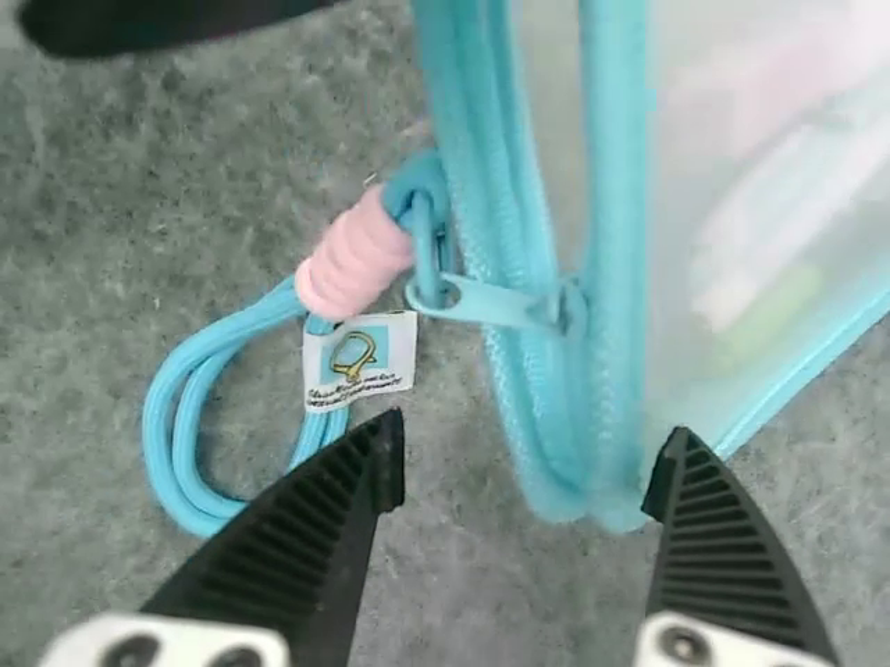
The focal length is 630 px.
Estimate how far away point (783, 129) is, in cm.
20.3
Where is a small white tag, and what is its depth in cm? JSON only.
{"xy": [363, 360], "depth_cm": 17.5}
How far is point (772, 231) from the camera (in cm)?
20.6
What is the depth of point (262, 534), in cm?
9.3
